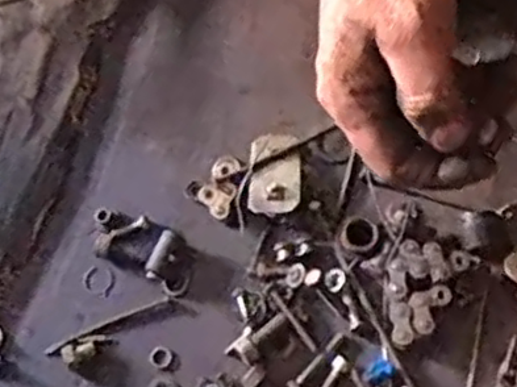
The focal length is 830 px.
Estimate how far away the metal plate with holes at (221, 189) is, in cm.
50.1
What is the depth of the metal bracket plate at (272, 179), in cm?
49.8
